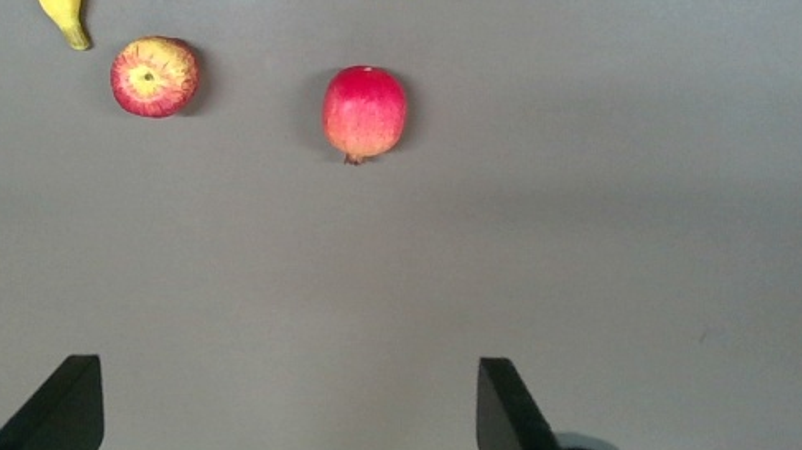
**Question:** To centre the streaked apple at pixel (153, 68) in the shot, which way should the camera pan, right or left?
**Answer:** left

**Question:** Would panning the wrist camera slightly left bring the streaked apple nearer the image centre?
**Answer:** yes

